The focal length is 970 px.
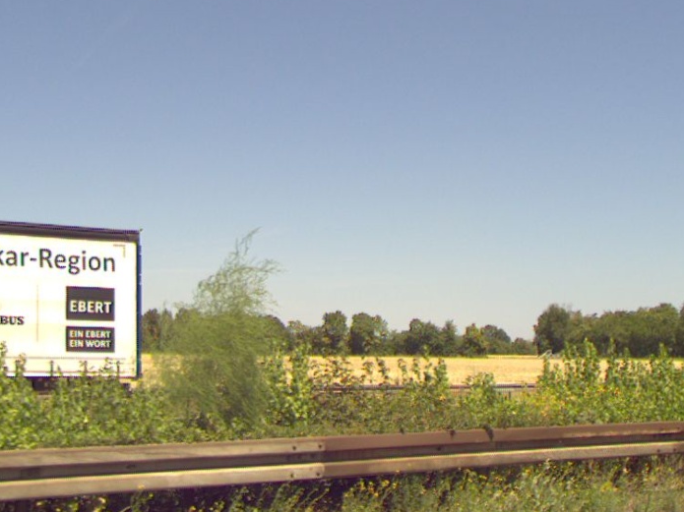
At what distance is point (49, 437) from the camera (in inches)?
235

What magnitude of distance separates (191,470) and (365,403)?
8.47 ft

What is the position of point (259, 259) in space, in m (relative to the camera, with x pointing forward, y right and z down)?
(7.42, -0.64, 0.03)

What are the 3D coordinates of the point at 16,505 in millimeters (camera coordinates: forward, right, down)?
(6032, -2110, 1555)

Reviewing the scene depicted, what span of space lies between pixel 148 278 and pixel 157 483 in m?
14.2

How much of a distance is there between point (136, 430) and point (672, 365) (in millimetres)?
7112

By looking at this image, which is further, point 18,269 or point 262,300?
point 18,269

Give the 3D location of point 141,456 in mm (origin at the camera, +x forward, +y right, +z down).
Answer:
(6255, -1334, 1278)

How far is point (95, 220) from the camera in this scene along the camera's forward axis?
64.5 ft

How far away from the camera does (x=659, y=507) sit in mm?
8218

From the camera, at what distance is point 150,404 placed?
6965 mm

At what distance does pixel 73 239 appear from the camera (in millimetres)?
19262

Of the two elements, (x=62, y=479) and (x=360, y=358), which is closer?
(x=62, y=479)

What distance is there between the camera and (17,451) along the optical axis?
5714 millimetres

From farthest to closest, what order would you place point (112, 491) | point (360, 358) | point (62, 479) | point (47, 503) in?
1. point (360, 358)
2. point (112, 491)
3. point (47, 503)
4. point (62, 479)

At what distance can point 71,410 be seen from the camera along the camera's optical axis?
6.12 metres

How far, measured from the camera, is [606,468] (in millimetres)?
9527

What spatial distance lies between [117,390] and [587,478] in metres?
4.16

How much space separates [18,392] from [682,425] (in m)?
6.32

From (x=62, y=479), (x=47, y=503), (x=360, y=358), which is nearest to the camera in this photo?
(x=62, y=479)

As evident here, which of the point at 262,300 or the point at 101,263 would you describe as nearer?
the point at 262,300

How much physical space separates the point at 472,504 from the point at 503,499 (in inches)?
21.3

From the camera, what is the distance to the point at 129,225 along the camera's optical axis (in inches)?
783
